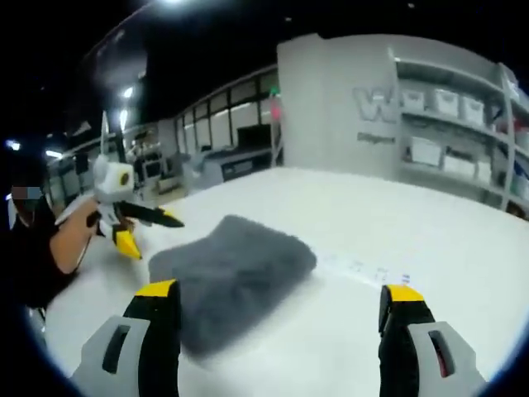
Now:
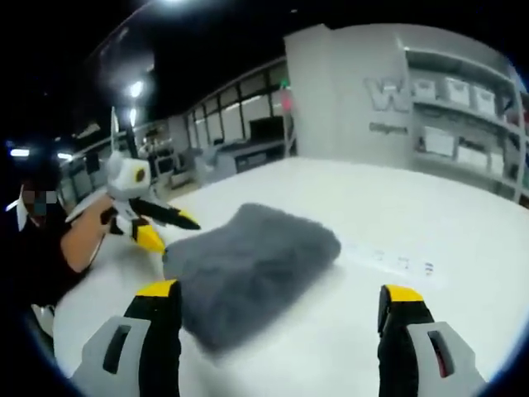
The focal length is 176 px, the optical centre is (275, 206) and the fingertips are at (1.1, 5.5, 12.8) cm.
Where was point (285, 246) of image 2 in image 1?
[264, 258]
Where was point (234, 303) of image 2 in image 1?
[216, 310]
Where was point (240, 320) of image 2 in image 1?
[222, 326]
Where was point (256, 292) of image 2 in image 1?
[236, 301]
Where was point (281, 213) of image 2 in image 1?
[261, 227]
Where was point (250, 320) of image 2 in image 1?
[230, 326]
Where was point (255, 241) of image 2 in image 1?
[237, 252]
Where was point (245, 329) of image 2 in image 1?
[226, 335]
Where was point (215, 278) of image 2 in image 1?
[198, 286]
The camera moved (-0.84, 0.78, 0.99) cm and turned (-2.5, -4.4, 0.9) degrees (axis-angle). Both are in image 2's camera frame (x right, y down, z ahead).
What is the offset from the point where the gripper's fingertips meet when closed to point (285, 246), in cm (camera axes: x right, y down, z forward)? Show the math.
In image 1: (264, 258)
Lens distortion: small
Corrected for the turn = (264, 258) rotated by (2.5, 4.4, -0.9) degrees = (278, 250)
Disparity in x = 278 - 285 = -7 px, too small to triangulate
Depth: about 18.2 cm
Right of the camera = (x - centre x) * depth / focal length = (285 - 275) * 18.2 / 176 = 1.0 cm
Down from the camera = (y - centre y) * depth / focal length = (246 - 206) * 18.2 / 176 = 4.1 cm
From the fingertips = (right, down, depth) - fingertips = (1.0, 4.1, 18.2) - (1.1, 5.5, 12.8) = (-0.1, -1.4, 5.4) cm
Would closing now pinch that exact spot? no
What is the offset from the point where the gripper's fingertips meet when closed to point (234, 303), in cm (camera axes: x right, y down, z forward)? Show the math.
In image 1: (216, 310)
Lens distortion: too large to triangulate
Depth: about 14.2 cm
Right of the camera: about -3.9 cm
Down from the camera: about 8.9 cm
From the fingertips = (right, down, depth) - fingertips = (-3.9, 8.9, 14.2) - (1.1, 5.5, 12.8) = (-5.0, 3.4, 1.4) cm
Would closing now pinch that exact spot? no
